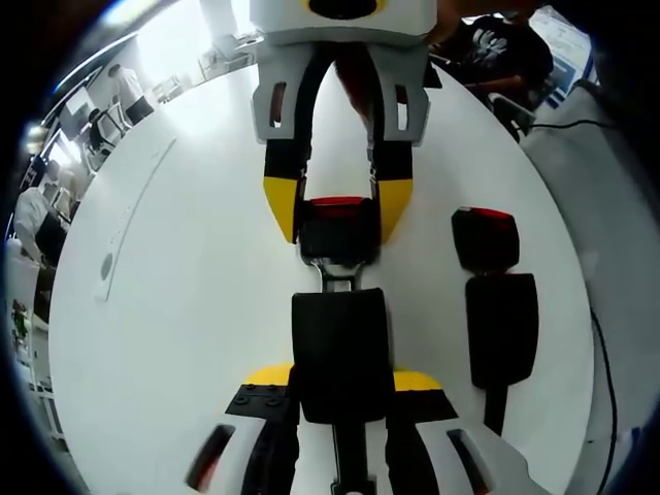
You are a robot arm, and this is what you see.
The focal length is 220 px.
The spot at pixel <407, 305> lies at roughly 13.5 centimeters from the camera.
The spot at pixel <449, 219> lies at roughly 15.9 centimeters from the camera.
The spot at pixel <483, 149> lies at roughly 19.7 centimeters from the camera.
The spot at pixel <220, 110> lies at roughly 26.1 centimeters from the camera.
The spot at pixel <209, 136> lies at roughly 22.7 centimeters from the camera.
